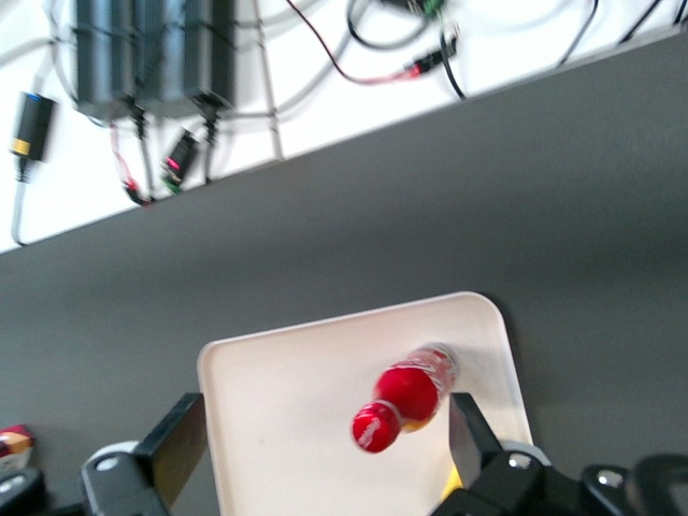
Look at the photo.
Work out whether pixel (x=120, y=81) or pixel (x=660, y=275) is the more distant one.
pixel (x=120, y=81)

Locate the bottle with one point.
(x=403, y=399)

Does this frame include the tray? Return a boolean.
true

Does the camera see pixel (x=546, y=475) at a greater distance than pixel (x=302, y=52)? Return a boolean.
false

